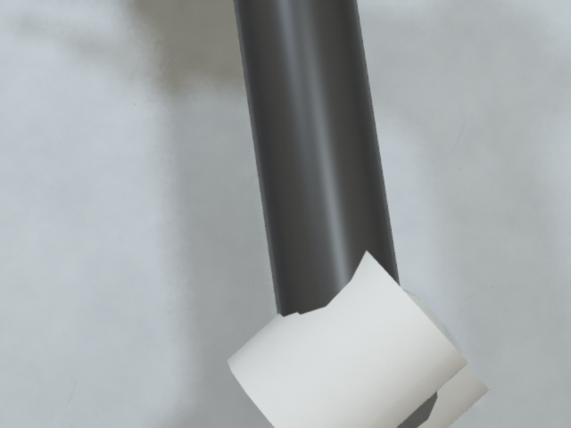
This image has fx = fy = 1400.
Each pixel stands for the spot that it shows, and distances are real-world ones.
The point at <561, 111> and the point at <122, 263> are 349 mm apart.
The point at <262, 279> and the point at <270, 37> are 383 mm apart.
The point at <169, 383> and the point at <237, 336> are 63 mm apart.
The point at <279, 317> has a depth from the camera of 693 mm.
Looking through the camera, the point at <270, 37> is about 693 mm away.
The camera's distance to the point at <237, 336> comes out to 1052 mm.
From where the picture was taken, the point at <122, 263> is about 1050 mm away.
